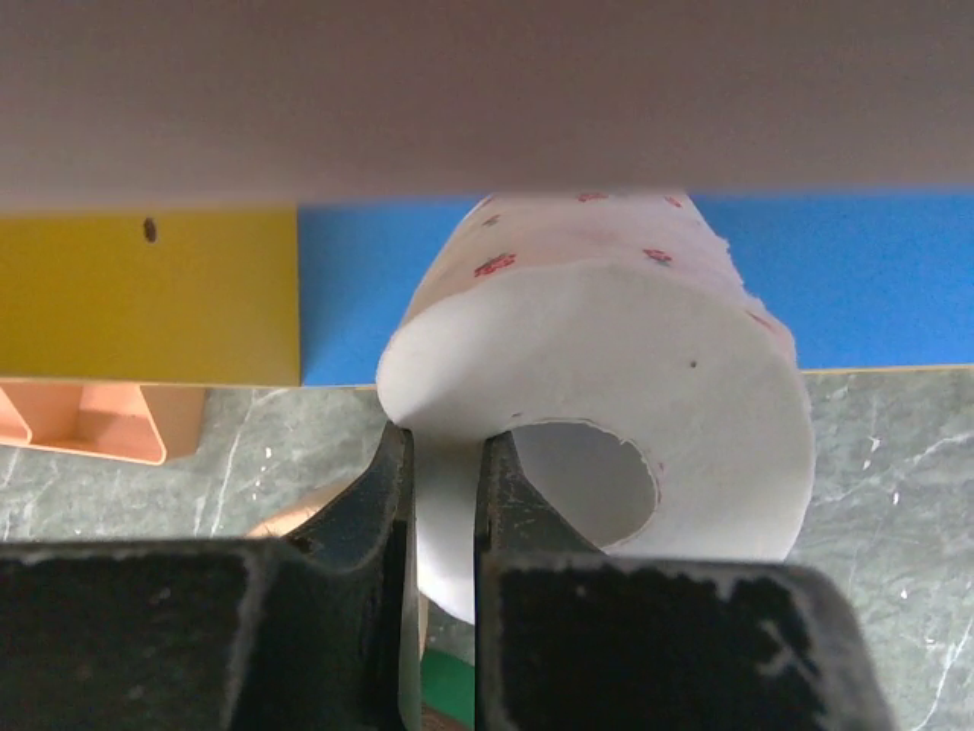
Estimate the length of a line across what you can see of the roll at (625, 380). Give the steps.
True size ≈ 8.2 cm
Endpoints: (401, 424), (794, 347)
Size in the image = √((794 - 401)² + (424 - 347)²) = 400 px
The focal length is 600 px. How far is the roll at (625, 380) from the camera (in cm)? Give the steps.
Depth = focal length · true size / size in the image = 600 · 8.2 / 400 = 12.3 cm
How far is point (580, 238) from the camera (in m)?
0.12
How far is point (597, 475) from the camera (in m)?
0.14
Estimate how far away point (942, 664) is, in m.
0.41
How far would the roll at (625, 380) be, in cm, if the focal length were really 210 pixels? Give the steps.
Depth = focal length · true size / size in the image = 210 · 8.2 / 400 = 4.3 cm
